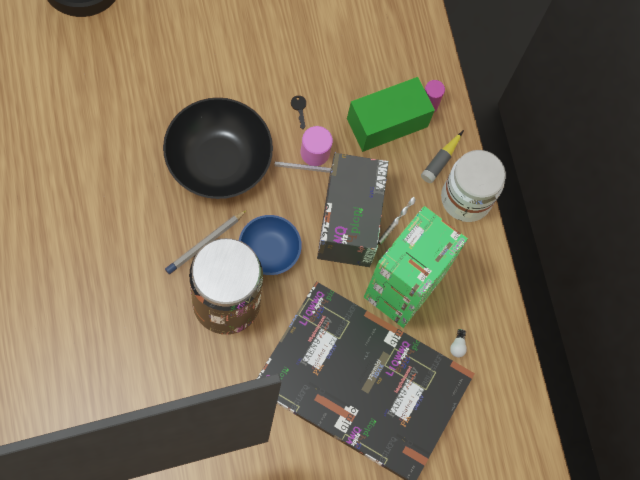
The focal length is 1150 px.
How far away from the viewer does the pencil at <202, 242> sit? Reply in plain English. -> The distance between the lens and the pencil at <202, 242> is 148 cm.
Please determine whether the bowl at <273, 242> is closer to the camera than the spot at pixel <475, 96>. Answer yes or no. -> yes
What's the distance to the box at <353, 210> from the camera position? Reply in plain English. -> The box at <353, 210> has a depth from the camera of 143 cm.
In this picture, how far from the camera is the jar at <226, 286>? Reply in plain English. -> Relative to the camera, the jar at <226, 286> sits at a depth of 132 cm.
